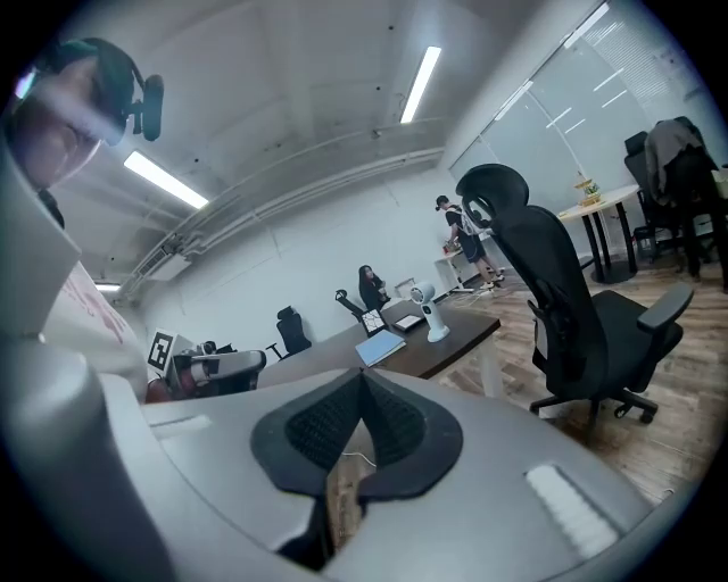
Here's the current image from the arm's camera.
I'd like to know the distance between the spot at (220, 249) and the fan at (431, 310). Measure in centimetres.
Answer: 393.6 centimetres
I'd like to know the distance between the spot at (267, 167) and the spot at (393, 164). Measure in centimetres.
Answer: 214.1 centimetres
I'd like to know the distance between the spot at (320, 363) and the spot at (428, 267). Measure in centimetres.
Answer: 291.1 centimetres
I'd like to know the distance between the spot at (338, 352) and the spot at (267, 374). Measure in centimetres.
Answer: 52.3 centimetres
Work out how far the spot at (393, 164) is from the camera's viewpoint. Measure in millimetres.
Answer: 2786 millimetres
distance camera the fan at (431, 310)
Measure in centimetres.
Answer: 49.1 centimetres
